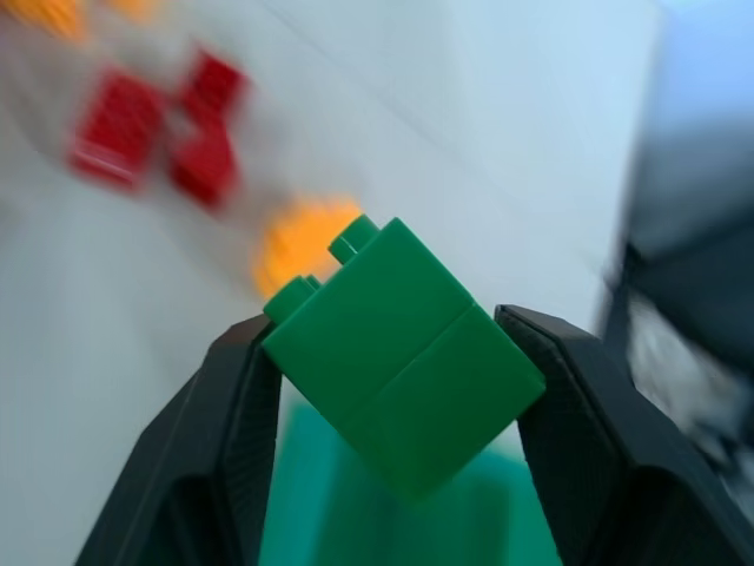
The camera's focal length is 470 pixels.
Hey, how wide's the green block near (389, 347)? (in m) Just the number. 0.039
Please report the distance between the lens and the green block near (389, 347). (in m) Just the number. 0.080
